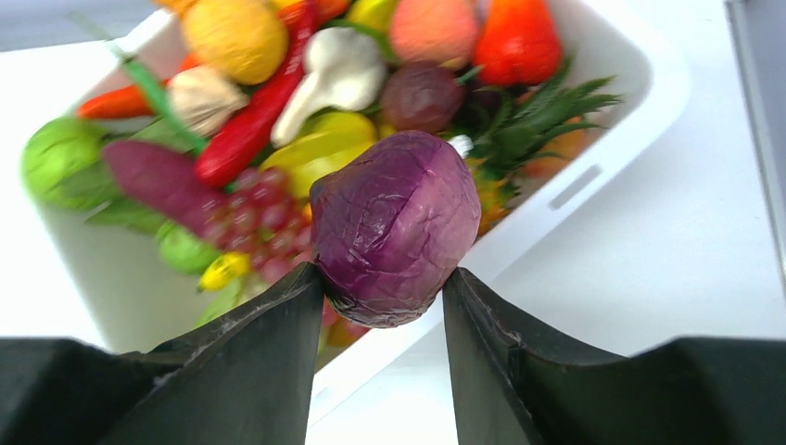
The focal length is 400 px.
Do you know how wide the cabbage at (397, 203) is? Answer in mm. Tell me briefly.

I'd estimate 57 millimetres.

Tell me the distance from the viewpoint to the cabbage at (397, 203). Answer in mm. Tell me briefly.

The camera is 117 millimetres from the cabbage at (397, 203).

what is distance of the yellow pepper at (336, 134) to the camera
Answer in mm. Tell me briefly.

The depth is 279 millimetres.

